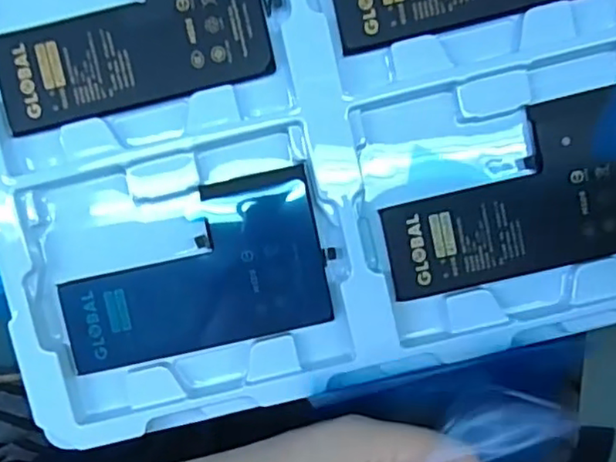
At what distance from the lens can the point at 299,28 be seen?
246 mm

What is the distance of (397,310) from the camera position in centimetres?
25.8

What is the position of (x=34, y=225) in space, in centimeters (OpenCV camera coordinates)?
(-11.0, -0.2, 24.3)

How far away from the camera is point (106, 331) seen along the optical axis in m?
0.25

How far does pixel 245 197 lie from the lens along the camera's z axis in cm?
25.2

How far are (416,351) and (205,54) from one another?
146 mm

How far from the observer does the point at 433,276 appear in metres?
0.26

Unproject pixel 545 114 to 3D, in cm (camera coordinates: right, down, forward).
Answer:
(9.4, -4.6, 26.0)

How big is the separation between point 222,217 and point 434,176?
89 mm

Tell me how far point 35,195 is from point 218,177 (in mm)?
74

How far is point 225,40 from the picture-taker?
0.25 m

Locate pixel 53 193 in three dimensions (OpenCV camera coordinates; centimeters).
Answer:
(-10.2, -1.5, 24.4)

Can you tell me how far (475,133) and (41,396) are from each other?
0.20 metres

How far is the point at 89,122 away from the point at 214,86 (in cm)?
5.1

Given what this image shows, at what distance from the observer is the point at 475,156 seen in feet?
0.86

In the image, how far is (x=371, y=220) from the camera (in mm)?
259

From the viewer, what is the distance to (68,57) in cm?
24.5

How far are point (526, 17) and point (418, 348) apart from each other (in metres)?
0.14
